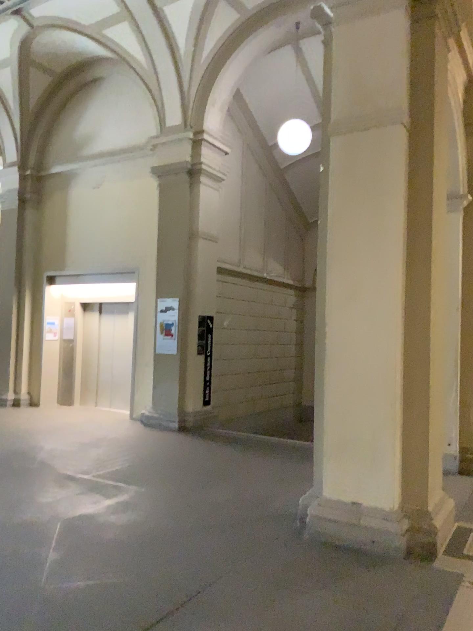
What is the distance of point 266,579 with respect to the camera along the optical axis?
325 centimetres

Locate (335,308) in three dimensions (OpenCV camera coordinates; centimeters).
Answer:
(76, -4, 409)

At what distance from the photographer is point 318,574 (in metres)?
3.34

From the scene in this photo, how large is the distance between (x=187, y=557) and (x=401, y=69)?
12.6ft

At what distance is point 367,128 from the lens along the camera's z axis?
401 centimetres

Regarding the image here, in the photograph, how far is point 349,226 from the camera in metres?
4.05

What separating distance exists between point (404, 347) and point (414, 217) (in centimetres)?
98

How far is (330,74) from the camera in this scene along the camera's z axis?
14.3 ft

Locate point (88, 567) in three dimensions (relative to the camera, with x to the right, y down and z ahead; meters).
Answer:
(-0.94, 1.60, 3.32)

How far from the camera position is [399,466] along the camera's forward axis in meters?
3.88

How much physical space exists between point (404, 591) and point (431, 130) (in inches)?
131

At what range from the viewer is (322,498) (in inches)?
160

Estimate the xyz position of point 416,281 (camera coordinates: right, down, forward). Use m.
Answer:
(1.34, -0.24, 3.93)

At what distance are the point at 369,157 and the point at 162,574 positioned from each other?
3244mm

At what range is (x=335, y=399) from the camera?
4.07 m

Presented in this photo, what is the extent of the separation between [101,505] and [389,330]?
281cm

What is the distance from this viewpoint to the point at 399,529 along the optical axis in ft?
12.3
